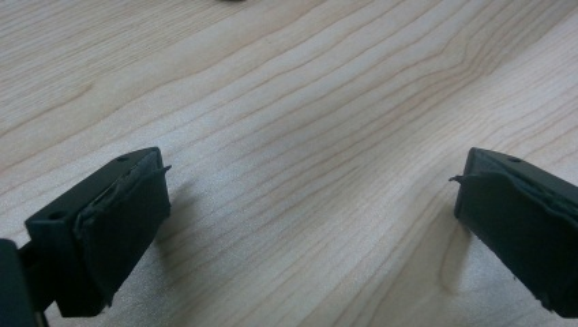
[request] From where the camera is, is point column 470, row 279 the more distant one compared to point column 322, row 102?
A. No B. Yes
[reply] A. No
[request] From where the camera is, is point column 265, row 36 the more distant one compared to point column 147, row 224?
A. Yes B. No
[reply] A. Yes
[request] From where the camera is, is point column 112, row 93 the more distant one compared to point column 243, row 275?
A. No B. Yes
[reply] B. Yes
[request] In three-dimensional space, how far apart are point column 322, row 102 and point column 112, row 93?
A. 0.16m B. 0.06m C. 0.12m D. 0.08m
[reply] D. 0.08m
